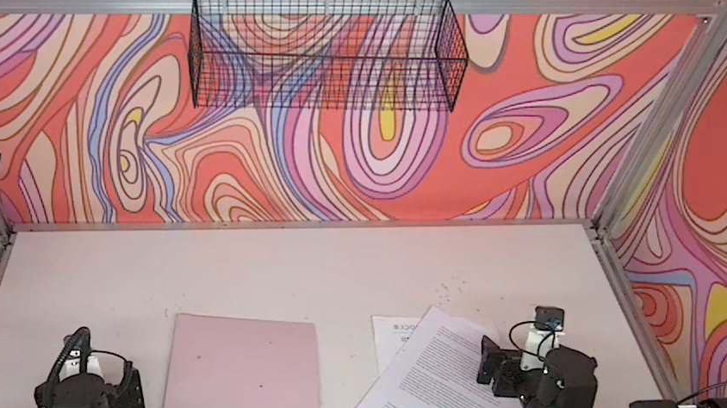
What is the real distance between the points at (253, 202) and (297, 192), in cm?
8.9
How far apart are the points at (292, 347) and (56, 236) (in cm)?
55.7
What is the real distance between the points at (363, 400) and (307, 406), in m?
0.089
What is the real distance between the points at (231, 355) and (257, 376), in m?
0.064
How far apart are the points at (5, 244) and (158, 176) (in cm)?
34.0
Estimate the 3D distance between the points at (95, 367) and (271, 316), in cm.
35.0
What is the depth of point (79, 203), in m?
1.233
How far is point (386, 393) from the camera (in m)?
0.999
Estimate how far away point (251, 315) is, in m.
1.091
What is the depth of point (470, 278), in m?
1.154
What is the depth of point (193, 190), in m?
1.220
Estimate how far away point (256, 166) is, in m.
1.184
